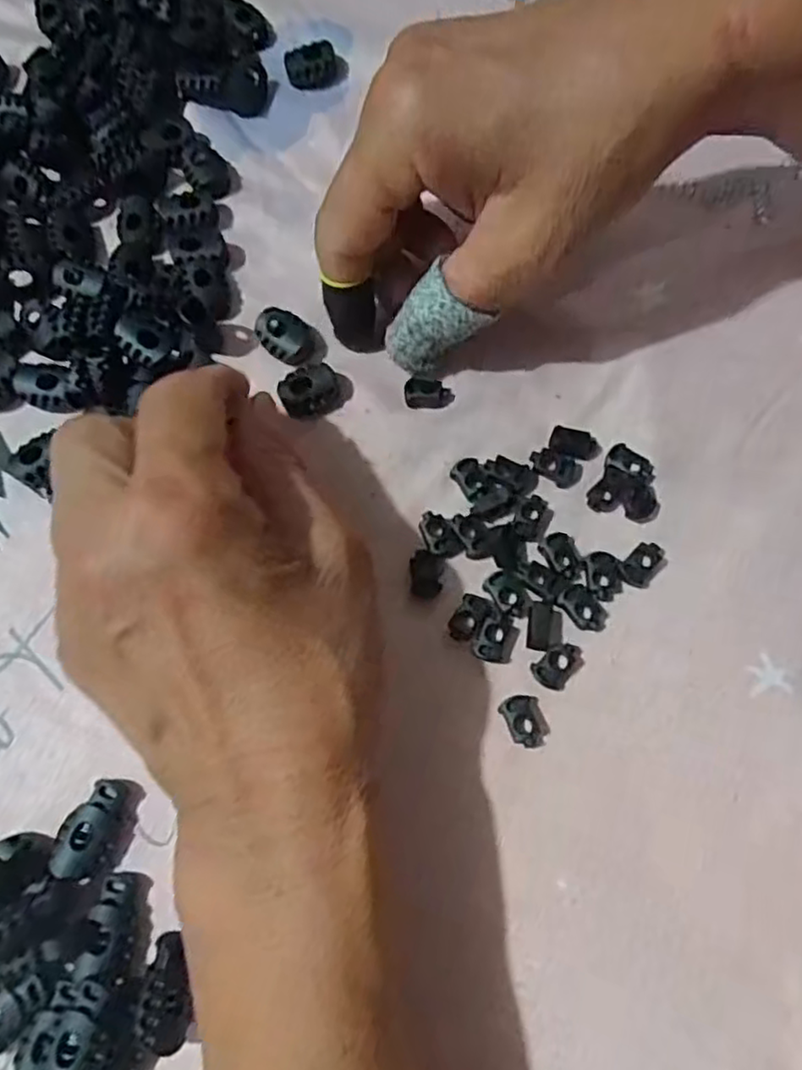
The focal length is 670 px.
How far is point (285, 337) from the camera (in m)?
0.251
